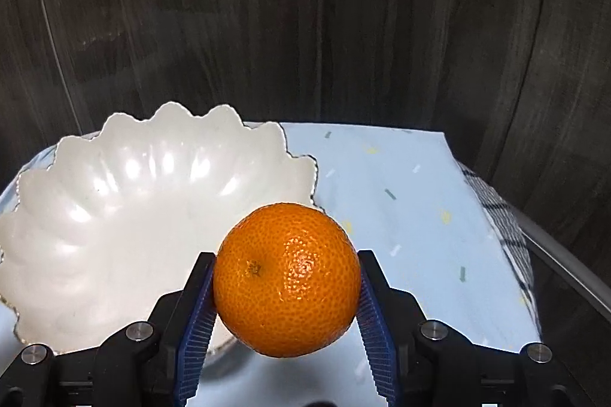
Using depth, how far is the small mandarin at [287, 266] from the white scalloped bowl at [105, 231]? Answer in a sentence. From the small mandarin at [287, 266] to the white scalloped bowl at [105, 231] it is 11.5 inches.
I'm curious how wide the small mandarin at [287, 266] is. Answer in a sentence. A gripper closing on the small mandarin at [287, 266] needs an opening of about 1.6 inches.
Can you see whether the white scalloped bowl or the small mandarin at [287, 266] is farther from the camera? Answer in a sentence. Seen from the camera, of the white scalloped bowl and the small mandarin at [287, 266] the further one is the white scalloped bowl.
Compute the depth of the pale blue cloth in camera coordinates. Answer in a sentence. From where the picture was taken, the pale blue cloth is about 14.3 inches away.
